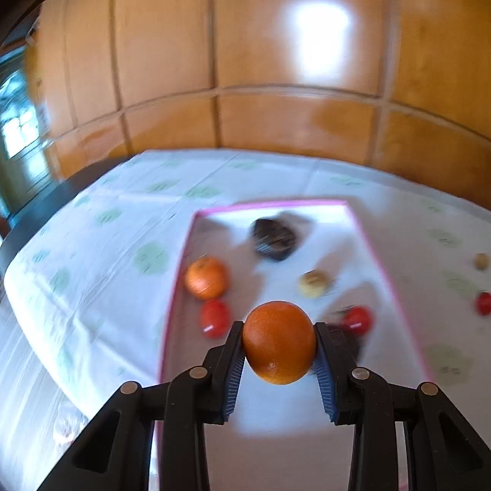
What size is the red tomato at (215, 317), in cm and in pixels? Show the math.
Real size: about 3.2 cm
Opposite edges: (215, 298), (215, 338)
Size in pixels = 338 - 298 = 40 px
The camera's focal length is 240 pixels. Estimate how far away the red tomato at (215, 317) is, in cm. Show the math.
Distance = focal length * real size / size in pixels = 240 * 3.2 / 40 = 19.2 cm
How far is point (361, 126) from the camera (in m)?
0.411
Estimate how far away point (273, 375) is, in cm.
9.4
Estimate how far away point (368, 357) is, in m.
0.173
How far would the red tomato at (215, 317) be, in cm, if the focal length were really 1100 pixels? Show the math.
Distance = focal length * real size / size in pixels = 1100 * 3.2 / 40 = 88.0 cm
